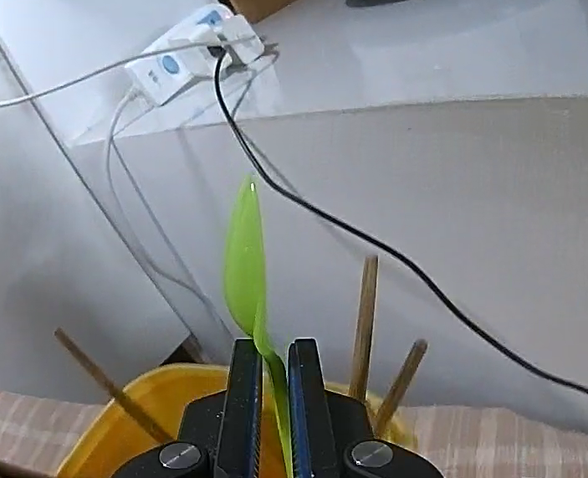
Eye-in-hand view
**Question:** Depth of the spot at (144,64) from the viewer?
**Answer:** 17.6 inches

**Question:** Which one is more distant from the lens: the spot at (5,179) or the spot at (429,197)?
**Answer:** the spot at (5,179)

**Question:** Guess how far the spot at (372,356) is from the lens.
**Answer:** 16.0 inches

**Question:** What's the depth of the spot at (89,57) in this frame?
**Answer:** 21.9 inches

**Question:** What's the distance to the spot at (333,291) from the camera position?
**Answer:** 15.3 inches

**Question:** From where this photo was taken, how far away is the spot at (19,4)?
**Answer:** 19.0 inches

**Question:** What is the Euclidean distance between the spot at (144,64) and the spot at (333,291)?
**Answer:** 10.7 inches

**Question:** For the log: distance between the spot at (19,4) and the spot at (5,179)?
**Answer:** 8.0 inches

